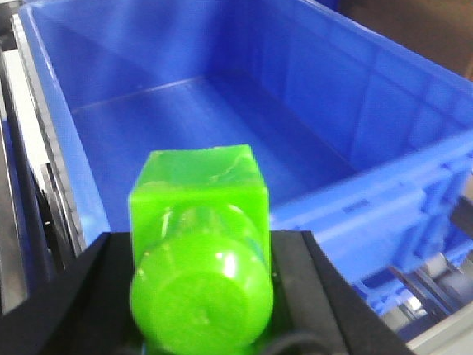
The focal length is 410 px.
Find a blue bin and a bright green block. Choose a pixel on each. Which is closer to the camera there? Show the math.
Blue bin: pixel (215, 58), depth ≈ 66.5 cm
Bright green block: pixel (202, 297), depth ≈ 7.6 cm
Comparison: 7.6 < 66.5
Answer: bright green block
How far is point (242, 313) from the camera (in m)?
0.08
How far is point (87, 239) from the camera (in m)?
0.25
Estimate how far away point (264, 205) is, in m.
0.09
